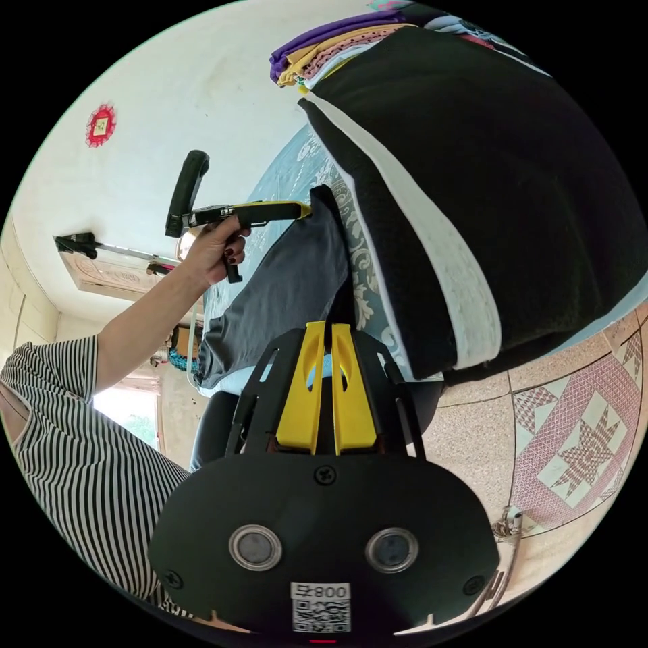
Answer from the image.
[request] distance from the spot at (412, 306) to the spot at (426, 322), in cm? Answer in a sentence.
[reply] The segment joining the spot at (412, 306) and the spot at (426, 322) has a length of 0.8 cm.
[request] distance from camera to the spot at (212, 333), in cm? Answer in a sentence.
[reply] The spot at (212, 333) appears at a camera distance of 93.4 cm.
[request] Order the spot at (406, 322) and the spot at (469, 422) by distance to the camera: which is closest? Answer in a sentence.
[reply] Of the spot at (406, 322) and the spot at (469, 422), the lower depth value goes to the spot at (406, 322).
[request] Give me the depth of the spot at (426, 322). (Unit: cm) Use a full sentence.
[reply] The distance between the camera and the spot at (426, 322) comes out to 6.2 cm.
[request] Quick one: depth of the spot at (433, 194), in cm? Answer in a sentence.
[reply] The spot at (433, 194) appears at a camera distance of 6.6 cm.
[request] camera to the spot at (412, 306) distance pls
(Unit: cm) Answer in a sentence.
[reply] Relative to the camera, the spot at (412, 306) sits at a depth of 6.4 cm.
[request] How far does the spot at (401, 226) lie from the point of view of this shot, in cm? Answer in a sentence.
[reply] The range from the camera to the spot at (401, 226) is 6.8 cm.
